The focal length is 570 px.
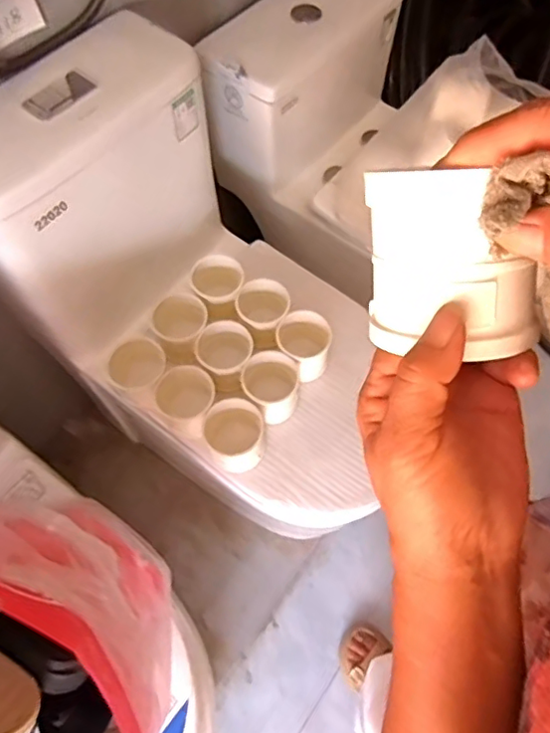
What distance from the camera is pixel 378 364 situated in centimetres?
27.1

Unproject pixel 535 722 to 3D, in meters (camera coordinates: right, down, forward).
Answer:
(0.102, 0.138, 0.223)

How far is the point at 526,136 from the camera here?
199 mm

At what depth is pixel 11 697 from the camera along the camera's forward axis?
1.545ft

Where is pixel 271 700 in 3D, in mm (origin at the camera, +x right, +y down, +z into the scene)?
(-4, 684, 1217)

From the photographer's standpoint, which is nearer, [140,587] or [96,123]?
[140,587]

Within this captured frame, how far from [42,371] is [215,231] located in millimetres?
525

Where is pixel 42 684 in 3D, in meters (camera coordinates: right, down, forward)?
(-0.187, 0.257, 0.495)

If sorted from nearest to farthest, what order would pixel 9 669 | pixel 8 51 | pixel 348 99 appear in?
pixel 9 669
pixel 8 51
pixel 348 99

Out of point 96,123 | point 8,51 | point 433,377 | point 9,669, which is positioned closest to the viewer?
point 433,377

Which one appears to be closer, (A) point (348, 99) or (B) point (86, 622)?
(B) point (86, 622)

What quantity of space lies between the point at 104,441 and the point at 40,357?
23.3 cm

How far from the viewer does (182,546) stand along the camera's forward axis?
1234 mm

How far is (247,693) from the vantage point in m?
1.21

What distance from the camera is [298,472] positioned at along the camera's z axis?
2.812 ft

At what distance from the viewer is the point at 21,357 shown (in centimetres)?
128.4

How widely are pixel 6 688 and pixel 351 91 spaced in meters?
1.21

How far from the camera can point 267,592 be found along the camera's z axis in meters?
1.28

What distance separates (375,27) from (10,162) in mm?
803

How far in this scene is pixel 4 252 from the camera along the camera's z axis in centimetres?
73.7

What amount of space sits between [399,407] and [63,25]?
750mm

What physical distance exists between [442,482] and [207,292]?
73.4cm

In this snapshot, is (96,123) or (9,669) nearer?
(9,669)
